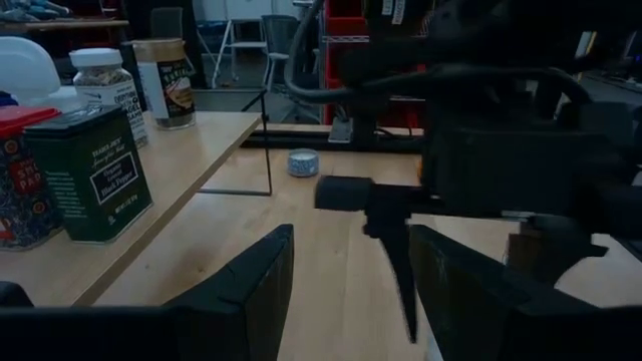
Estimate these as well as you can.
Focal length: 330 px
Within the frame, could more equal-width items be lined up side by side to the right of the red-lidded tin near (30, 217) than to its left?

yes

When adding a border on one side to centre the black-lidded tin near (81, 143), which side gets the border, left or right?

left

